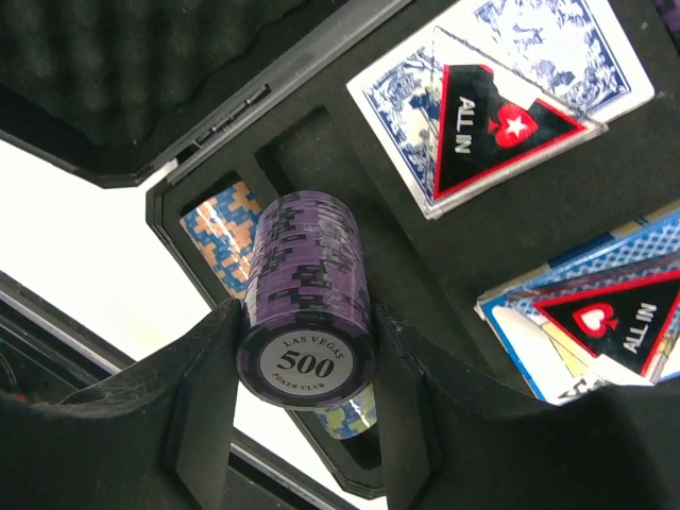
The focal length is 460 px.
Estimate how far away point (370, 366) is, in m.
0.131
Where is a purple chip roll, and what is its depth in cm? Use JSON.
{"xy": [304, 350], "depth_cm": 12.7}
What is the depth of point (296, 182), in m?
0.232
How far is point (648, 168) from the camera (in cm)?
17.1
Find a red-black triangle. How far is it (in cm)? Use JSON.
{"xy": [614, 318], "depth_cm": 17.7}
